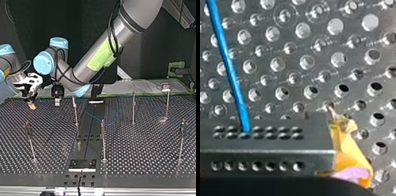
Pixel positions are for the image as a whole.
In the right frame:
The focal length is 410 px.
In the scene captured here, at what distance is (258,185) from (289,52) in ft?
0.59

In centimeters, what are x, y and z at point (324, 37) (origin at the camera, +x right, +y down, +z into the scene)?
(1.6, -3.6, 24.9)

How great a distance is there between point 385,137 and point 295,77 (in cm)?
6.8

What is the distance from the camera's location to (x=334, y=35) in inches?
9.75

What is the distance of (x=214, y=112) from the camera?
29.0 cm

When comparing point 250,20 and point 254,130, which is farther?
point 250,20

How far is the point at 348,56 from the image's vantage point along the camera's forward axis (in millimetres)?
249

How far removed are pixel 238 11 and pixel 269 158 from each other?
0.17 metres

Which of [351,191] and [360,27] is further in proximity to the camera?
[360,27]

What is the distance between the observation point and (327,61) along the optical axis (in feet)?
0.83

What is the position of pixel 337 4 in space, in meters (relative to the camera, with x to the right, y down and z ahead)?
(0.022, -0.054, 0.241)

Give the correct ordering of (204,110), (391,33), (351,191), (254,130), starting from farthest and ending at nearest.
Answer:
(204,110), (391,33), (254,130), (351,191)

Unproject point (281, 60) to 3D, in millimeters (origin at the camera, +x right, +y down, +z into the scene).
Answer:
(-10, -24, 262)

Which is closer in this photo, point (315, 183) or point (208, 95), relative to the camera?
point (315, 183)

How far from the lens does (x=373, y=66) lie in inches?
9.75

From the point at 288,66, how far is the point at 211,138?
0.15 m

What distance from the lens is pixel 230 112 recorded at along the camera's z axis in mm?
287

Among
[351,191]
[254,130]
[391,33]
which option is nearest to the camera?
[351,191]

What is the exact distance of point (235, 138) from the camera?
11.2 centimetres

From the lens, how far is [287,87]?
10.53 inches

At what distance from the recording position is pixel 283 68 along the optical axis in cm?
26.3
